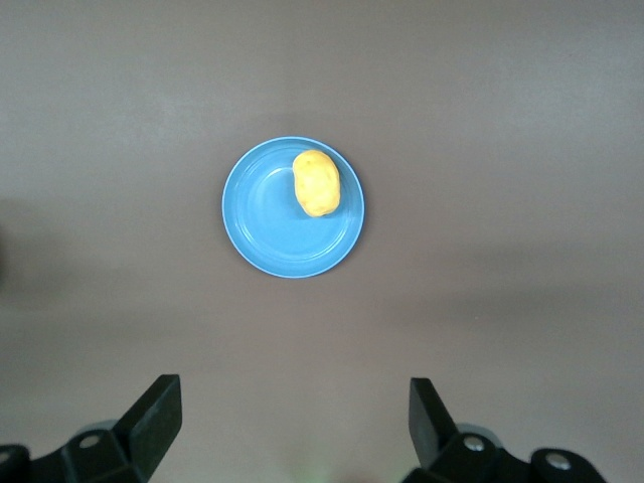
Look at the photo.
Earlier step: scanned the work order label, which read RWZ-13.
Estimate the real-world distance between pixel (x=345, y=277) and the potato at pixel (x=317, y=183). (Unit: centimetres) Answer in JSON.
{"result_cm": 16}
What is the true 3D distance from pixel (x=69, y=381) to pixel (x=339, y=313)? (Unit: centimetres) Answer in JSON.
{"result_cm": 46}
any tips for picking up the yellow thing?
Grip it gently across its narrower side and lift straight up so you don't knock the dish under it.
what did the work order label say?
RWZ-13
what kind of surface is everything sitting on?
A plain, smooth grey-beige surface with a slight sheen.
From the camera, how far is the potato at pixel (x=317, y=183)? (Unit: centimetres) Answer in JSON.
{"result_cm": 51}
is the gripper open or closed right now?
It's open, with the two black fingers well apart.
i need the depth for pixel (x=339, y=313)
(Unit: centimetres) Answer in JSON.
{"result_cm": 60}
